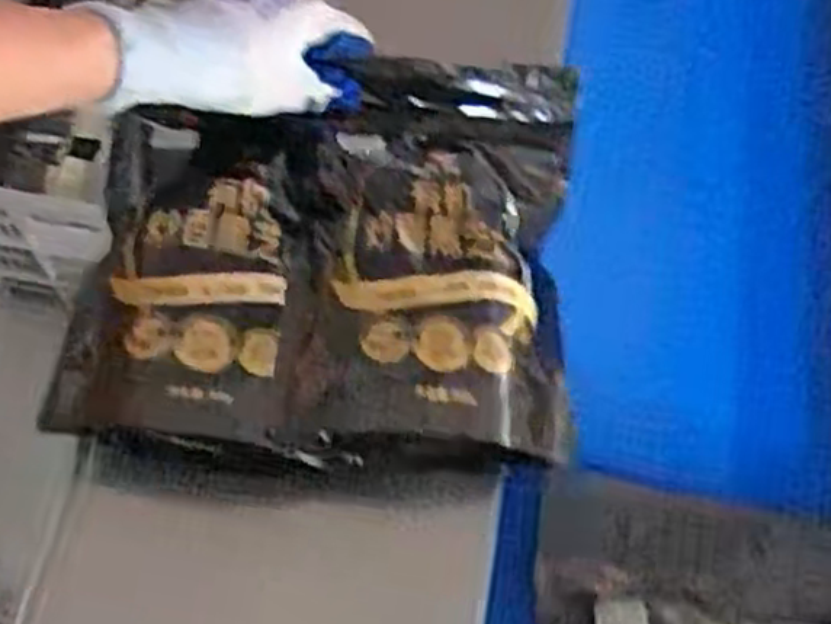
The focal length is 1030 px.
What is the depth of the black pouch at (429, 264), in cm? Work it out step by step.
Endpoints: (429, 62), (429, 461)
Physical size ≈ 22.2 cm
Size in the image = 461 - 62 = 399 px
Distance = focal length · physical size / size in the image = 1030 · 22.2 / 399 = 57.3 cm
